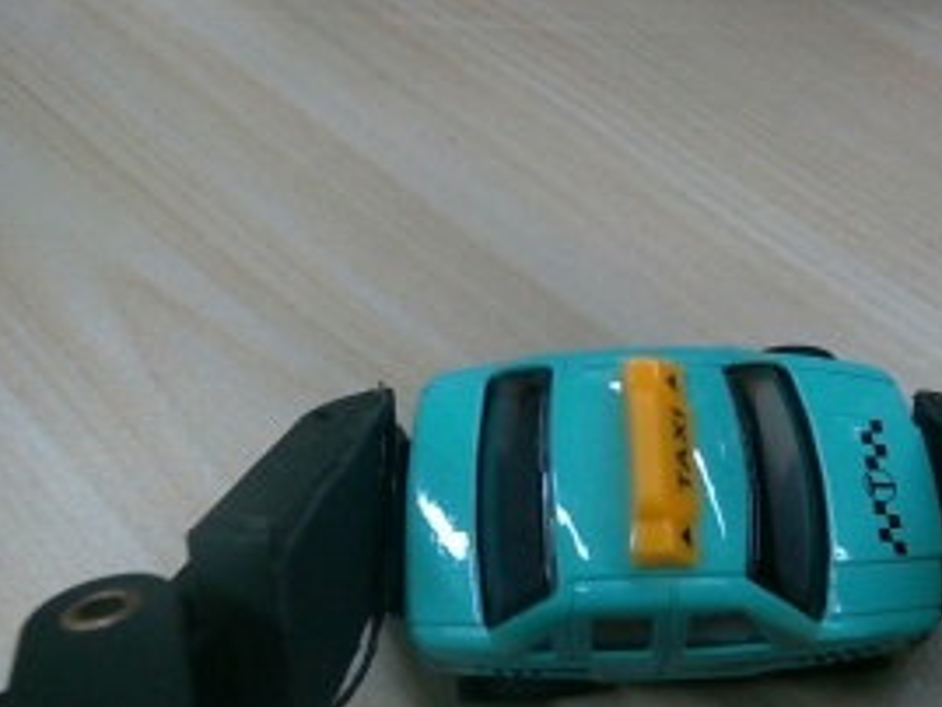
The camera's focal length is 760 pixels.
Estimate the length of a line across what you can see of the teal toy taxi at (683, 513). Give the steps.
Actual size ≈ 5.7 cm
Edge pixels: (408, 521), (937, 507)
Apparent size = sqrt((937 - 408)^2 + (521 - 507)^2) = 529 px
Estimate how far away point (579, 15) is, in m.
0.145
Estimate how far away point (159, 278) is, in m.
0.123
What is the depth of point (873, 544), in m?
0.078
